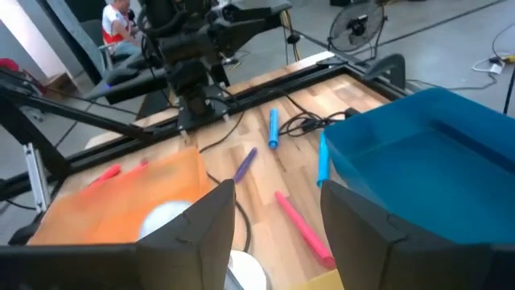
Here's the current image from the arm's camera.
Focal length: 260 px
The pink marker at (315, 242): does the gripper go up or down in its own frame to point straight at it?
down

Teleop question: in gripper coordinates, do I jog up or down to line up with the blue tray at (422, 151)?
down

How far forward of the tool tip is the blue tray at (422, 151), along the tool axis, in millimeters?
roughly 253 mm

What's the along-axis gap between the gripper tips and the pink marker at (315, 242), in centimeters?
roughly 14.8 cm

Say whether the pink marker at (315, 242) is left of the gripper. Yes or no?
no

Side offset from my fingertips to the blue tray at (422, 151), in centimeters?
right 23.2 cm

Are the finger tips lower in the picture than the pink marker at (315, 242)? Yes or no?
no

